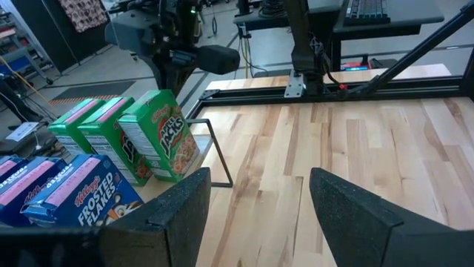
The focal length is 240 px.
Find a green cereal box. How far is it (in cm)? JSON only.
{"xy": [152, 122], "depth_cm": 31.1}
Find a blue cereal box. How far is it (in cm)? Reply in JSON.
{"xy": [87, 196], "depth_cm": 22.4}
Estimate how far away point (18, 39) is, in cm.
426.6
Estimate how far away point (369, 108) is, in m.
0.620
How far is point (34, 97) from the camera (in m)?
3.513
